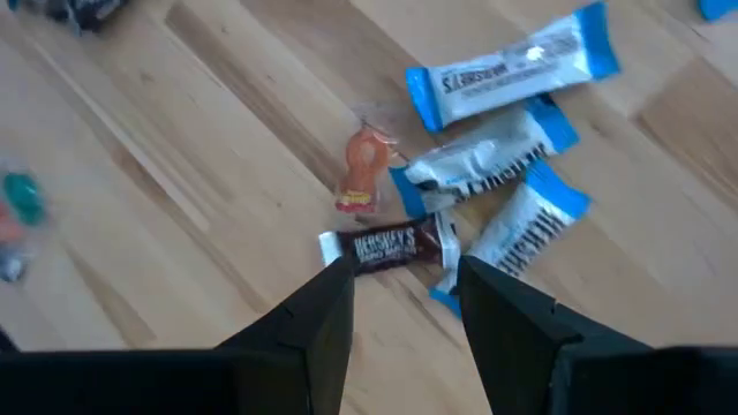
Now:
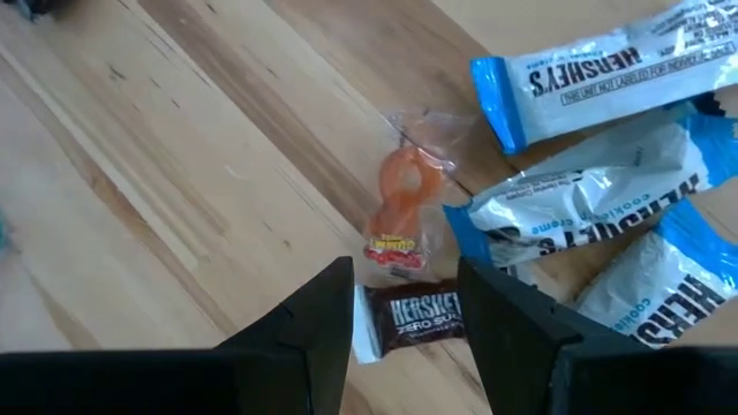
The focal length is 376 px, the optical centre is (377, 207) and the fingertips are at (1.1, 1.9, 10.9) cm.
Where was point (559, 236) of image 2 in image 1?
[464, 186]
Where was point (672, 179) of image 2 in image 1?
[528, 146]
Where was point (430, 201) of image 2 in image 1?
[381, 166]
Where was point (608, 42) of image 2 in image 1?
[490, 58]
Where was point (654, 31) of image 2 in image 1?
[515, 53]
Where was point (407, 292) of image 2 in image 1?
[366, 232]
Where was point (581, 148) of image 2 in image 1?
[476, 127]
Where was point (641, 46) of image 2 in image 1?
[508, 62]
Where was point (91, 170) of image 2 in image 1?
[121, 152]
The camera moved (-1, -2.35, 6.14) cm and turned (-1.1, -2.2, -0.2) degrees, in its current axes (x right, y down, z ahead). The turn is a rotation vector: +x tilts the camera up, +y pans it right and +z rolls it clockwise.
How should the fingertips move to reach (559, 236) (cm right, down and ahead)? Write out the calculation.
In image 1: (464, 186)
Lens distortion: small
Without the rotation = (464, 186) rotated by (1.1, 2.2, 0.2) degrees = (480, 179)
Parallax in x = 480 − 559 = -79 px
Pixels from centre = 480 − 377 = 103 px
Depth = (focal length × move right − pixels from centre × move ahead) ÷ parallax = (376 × (-1) − 103 × 6.14) ÷ (-79) = (-376 − 632.42) ÷ (-79) = -1008.42 ÷ (-79) = 12.8 cm
Right of the camera = (x − centre x) × depth ÷ focal length = (559 − 377) × 12.8 ÷ 376 = 6.2 cm
Down from the camera = (y − centre y) × depth ÷ focal length = (236 − 207) × 12.8 ÷ 376 = 1.0 cm
Offset = (right, down, depth) − fingertips = (6.2, 1.0, 12.8) − (1.1, 1.9, 10.9) = (5.1, -0.9, 1.9) cm
Between the fingers? no
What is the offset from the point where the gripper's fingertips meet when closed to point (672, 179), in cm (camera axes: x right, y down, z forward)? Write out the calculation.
In image 1: (528, 146)
Lens distortion: small
Without the rotation = (528, 146) rotated by (1.1, 2.2, 0.2) degrees = (546, 138)
Parallax in x = 546 − 672 = -126 px
Pixels from centre = 546 − 377 = 169 px
Depth = (focal length × move right − pixels from centre × move ahead) ÷ parallax = (376 × (-1) − 169 × 6.14) ÷ (-126) = (-376 − 1037.66) ÷ (-126) = -1413.66 ÷ (-126) = 11.2 cm
Right of the camera = (x − centre x) × depth ÷ focal length = (672 − 377) × 11.2 ÷ 376 = 8.8 cm
Down from the camera = (y − centre y) × depth ÷ focal length = (179 − 207) × 11.2 ÷ 376 = -0.8 cm
Offset = (right, down, depth) − fingertips = (8.8, -0.8, 11.2) − (1.1, 1.9, 10.9) = (7.7, -2.7, 0.3) cm
Between the fingers? no
